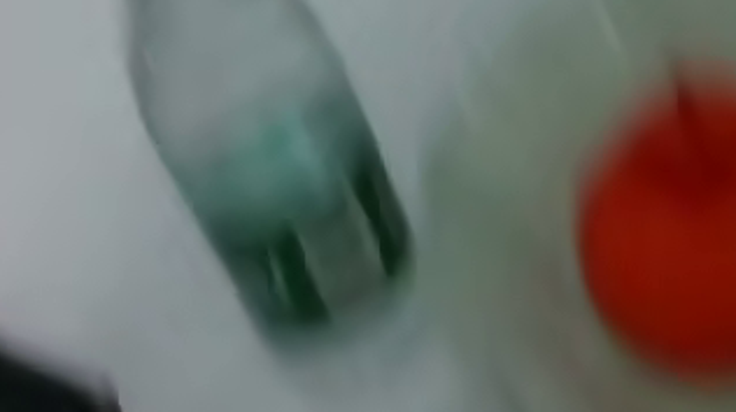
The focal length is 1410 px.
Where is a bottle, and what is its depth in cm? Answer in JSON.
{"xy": [252, 112], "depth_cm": 39.9}
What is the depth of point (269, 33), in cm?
39.7
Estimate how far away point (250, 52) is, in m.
0.394
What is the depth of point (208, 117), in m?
0.398
